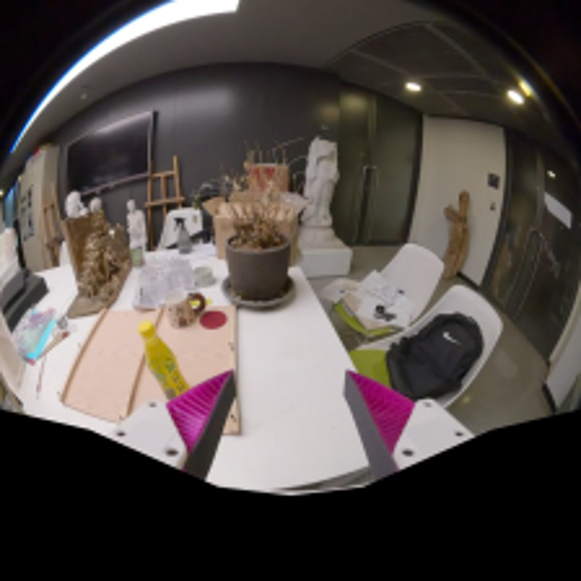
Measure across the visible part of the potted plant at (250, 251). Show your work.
Actual span ≈ 20.1 cm
Endpoints: (226, 251), (289, 251)
Span in pixels = 289 − 226 = 63 px
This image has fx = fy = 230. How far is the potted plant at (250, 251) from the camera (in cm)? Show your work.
Distance from the camera = focal length × actual span ÷ span in pixels = 230 × 20.1 ÷ 63 = 73.4 cm
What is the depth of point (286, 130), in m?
2.256
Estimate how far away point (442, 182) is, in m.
2.760
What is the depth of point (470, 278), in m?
2.617
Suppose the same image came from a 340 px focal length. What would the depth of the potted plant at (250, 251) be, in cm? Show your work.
Distance from the camera = focal length × actual span ÷ span in pixels = 340 × 20.1 ÷ 63 = 108.5 cm
